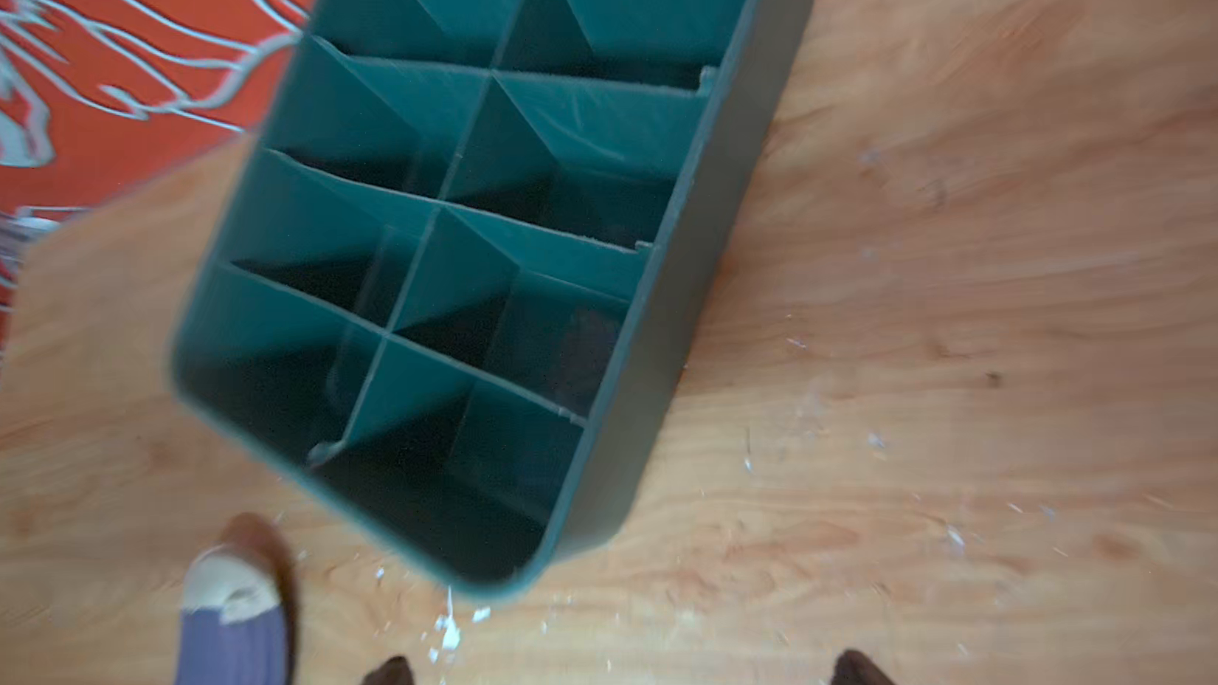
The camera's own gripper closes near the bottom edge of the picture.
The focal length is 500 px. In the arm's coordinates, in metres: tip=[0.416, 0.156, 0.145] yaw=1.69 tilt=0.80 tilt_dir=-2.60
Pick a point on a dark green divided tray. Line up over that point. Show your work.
Dark green divided tray: pixel (468, 245)
Spot straight below the gripper: (741, 595)
Gap right in the picture ≈ -0.112 m
Gap up in the picture ≈ 0.150 m
Picture right, in the arm's axes = (cos(yaw), sin(yaw)) = (cos(1.69), sin(1.69)) = (-0.119, 0.993)
Picture up, in the arm's axes = (-sin(yaw), cos(yaw)) = (-0.993, -0.119)
Move = gap right * picture right + gap up * picture up = -0.112 * (-0.119, 0.993) + 0.150 * (-0.993, -0.119) = (-0.136, -0.129) m
New position = tip + move = (0.416, 0.156) + (-0.136, -0.129) = (0.280, 0.027) m
Length of the move = sqrt((-0.136)^2 + (-0.129)^2) = 0.187 m
Lined up to begin with (within 0.02 m)? 0.187 >= 0.02, so no
